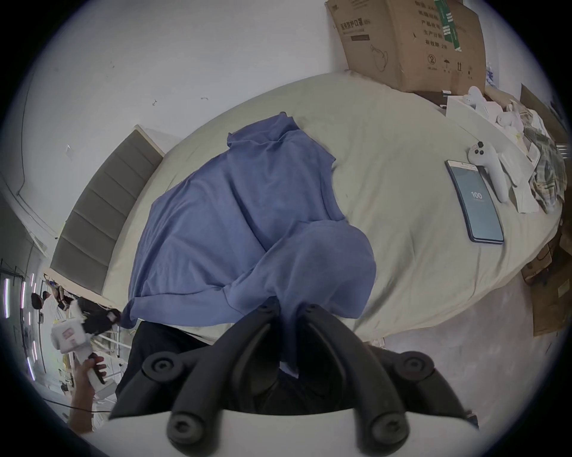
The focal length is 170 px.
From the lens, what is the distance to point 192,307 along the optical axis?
0.698ft

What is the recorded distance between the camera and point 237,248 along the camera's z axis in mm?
242

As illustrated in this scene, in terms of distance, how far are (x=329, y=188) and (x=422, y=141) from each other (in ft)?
0.76

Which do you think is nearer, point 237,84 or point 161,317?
point 161,317

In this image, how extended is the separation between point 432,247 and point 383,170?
0.14m

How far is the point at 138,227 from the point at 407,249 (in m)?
0.81

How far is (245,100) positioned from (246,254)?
1.09m

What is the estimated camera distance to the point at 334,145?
0.982ft

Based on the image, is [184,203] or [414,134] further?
[184,203]

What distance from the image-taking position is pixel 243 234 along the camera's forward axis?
246 mm

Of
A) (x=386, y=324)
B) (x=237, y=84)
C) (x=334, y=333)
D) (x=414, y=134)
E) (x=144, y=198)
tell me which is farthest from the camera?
(x=237, y=84)

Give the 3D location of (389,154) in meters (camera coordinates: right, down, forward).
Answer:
(0.181, -0.129, 0.241)

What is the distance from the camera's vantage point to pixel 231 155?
35.9cm

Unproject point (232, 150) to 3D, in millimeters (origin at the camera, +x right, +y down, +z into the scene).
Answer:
(-127, -187, 362)

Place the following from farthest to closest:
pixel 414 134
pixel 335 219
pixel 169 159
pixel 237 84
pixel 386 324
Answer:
pixel 169 159, pixel 237 84, pixel 414 134, pixel 335 219, pixel 386 324

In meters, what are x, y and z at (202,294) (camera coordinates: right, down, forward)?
(-0.123, 0.097, 0.218)

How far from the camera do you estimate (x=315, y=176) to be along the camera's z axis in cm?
26.1

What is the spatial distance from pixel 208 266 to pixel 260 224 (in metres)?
0.11

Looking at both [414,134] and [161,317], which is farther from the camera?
[414,134]

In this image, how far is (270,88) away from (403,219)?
1.09m

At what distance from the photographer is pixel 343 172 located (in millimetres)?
257

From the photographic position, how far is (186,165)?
22.58 inches

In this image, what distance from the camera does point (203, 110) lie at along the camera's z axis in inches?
34.64
